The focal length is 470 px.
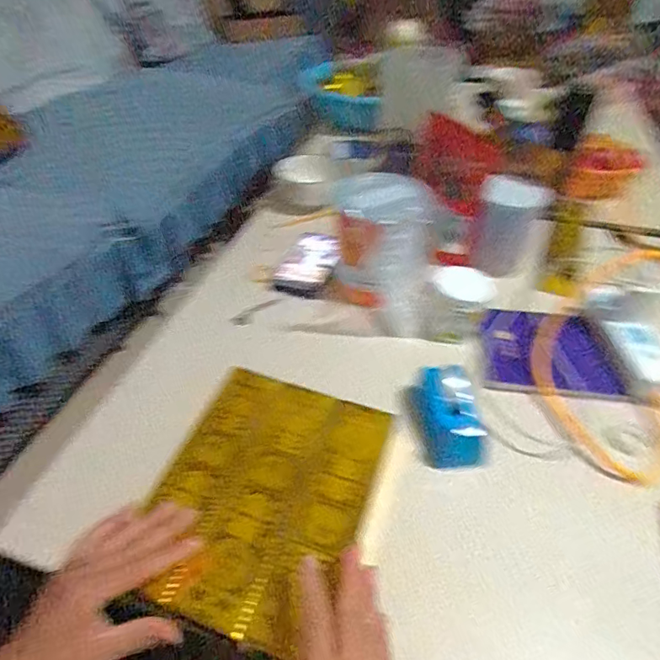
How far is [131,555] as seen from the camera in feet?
1.267

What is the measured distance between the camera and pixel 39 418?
56.7cm

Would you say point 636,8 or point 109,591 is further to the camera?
point 636,8

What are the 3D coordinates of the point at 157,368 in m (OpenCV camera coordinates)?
(-0.233, 0.051, 0.627)

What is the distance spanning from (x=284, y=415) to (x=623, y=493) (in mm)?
366

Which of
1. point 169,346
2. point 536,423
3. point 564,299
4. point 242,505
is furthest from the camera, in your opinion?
point 564,299

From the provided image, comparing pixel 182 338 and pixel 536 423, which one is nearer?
pixel 536 423

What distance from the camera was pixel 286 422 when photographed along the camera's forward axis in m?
0.522

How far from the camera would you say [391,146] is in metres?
0.905

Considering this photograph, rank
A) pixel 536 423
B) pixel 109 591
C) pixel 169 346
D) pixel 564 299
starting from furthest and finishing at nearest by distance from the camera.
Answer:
pixel 564 299 → pixel 169 346 → pixel 536 423 → pixel 109 591

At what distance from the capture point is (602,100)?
1.209m

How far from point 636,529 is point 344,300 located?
1.430 ft

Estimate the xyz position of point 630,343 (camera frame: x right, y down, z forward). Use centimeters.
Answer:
(38.8, 1.7, 61.5)

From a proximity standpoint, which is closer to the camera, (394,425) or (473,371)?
(394,425)

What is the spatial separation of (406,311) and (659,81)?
2136 millimetres

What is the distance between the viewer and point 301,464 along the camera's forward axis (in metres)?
0.487

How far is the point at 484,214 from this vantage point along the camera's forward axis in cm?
70.2

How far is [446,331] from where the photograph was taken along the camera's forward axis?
65.5 centimetres

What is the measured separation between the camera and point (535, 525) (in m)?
0.486

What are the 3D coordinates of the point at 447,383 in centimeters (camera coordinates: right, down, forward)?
(13.3, 6.0, 53.8)

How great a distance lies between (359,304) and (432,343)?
0.121 meters

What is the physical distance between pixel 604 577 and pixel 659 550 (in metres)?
0.062

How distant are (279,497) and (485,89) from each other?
1.389m
